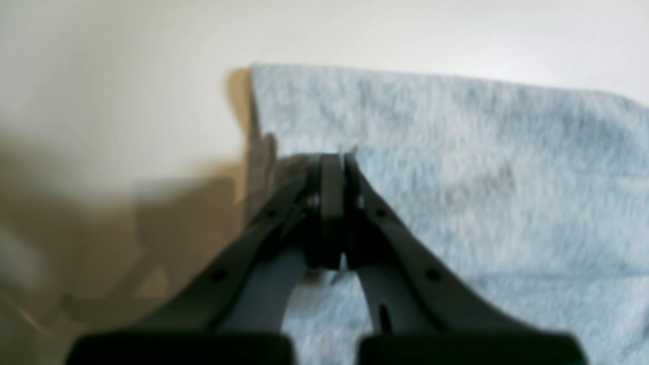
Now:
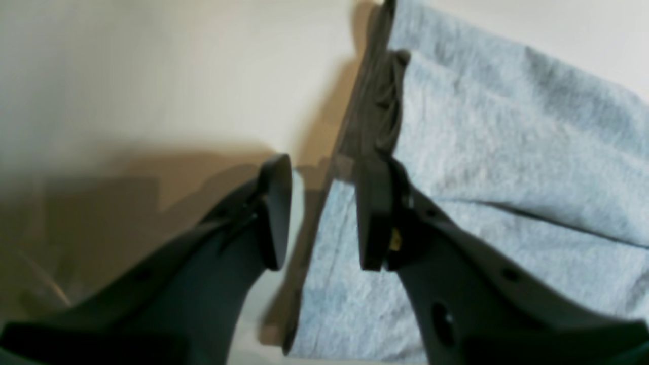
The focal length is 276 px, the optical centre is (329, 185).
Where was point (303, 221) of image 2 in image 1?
hidden
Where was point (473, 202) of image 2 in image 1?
hidden
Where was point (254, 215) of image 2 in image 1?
on the gripper
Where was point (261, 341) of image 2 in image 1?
out of view
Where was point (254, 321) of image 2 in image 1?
out of view
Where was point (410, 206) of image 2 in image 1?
on the gripper
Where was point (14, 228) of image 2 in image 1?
out of view
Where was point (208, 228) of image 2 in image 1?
on the gripper
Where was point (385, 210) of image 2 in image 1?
on the gripper
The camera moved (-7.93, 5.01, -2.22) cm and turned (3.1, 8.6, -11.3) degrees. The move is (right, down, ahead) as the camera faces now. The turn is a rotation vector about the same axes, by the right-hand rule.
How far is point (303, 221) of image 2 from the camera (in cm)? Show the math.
Same point in image 1: hidden, so can't triangulate
Depth by eye ≈ 16.0 cm
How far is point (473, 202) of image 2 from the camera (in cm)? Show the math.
Same point in image 1: hidden, so can't triangulate
Depth by eye ≈ 16.1 cm
